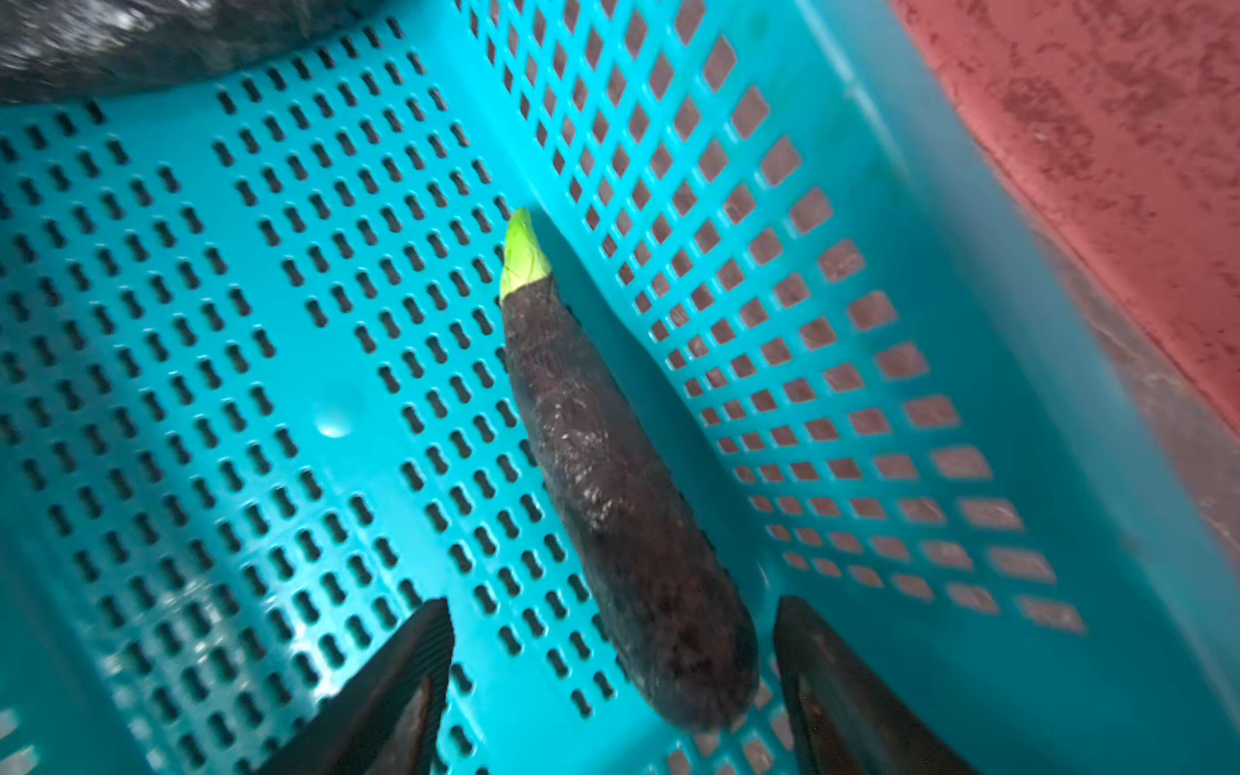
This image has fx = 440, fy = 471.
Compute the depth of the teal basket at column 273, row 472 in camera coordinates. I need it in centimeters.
Roughly 14.0 centimeters.
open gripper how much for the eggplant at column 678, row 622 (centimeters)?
Roughly 3.4 centimeters.
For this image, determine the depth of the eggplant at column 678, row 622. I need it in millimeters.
The depth is 115 millimeters.
